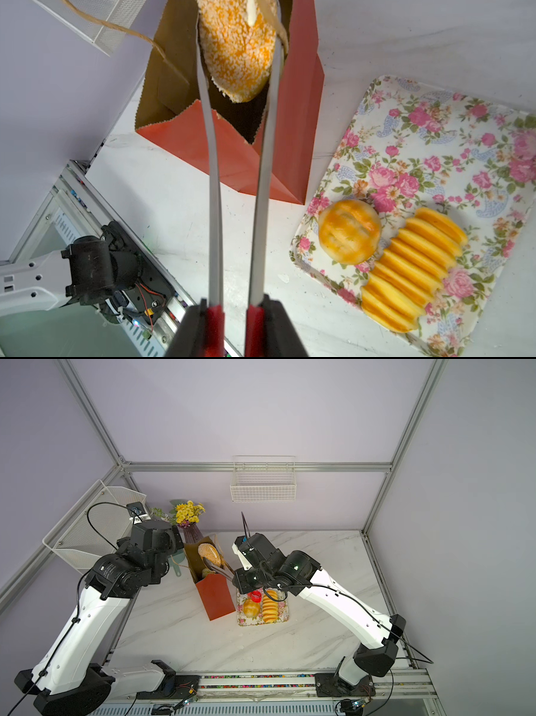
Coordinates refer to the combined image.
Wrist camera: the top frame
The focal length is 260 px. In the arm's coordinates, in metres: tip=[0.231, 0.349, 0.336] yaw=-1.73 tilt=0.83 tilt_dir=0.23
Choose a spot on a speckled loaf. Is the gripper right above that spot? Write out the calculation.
Speckled loaf: at (235, 23)
Spot straight below the gripper: (233, 317)
Error right in the image ≈ -0.003 m
Error up in the image ≈ 0.131 m
Image right, in the arm's axes = (cos(yaw), sin(yaw)) = (cos(-1.73), sin(-1.73)) = (-0.159, -0.987)
Image up, in the arm's axes = (-sin(yaw), cos(yaw)) = (0.987, -0.159)
Move = error right × image right + error up × image up = -0.003 × (-0.159, -0.987) + 0.131 × (0.987, -0.159) = (0.130, -0.018) m
Target = tip + move = (0.231, 0.349) + (0.130, -0.018) = (0.361, 0.331) m
Length of the move = √(0.130² + (-0.018)²) = 0.131 m
Lined up (within 0.02 m)? 0.131 ≥ 0.02, so no
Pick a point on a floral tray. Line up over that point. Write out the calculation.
Floral tray: at (468, 150)
Spot straight below the gripper: (233, 317)
Error right in the image ≈ 0.199 m
Error up in the image ≈ 0.142 m
Image right, in the arm's axes = (cos(yaw), sin(yaw)) = (cos(-1.73), sin(-1.73)) = (-0.159, -0.987)
Image up, in the arm's axes = (-sin(yaw), cos(yaw)) = (0.987, -0.159)
Move = error right × image right + error up × image up = 0.199 × (-0.159, -0.987) + 0.142 × (0.987, -0.159) = (0.109, -0.219) m
Target = tip + move = (0.231, 0.349) + (0.109, -0.219) = (0.340, 0.130) m
Length of the move = √(0.109² + (-0.219)²) = 0.245 m
Lined up already (within 0.02 m)? 0.245 ≥ 0.02, so no
